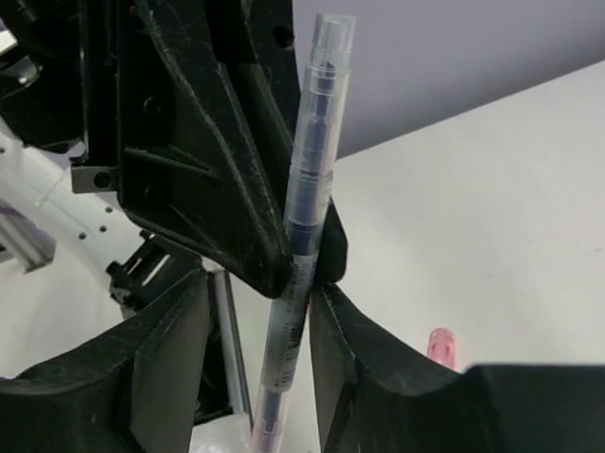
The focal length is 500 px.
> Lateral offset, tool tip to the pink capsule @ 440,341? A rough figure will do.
Right by 0.16 metres.
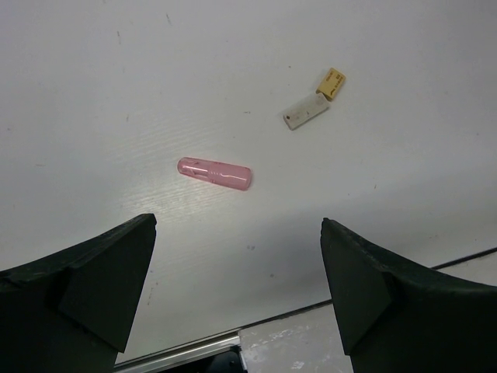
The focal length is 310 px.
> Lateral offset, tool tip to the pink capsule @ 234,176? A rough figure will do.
Left by 0.01 metres.
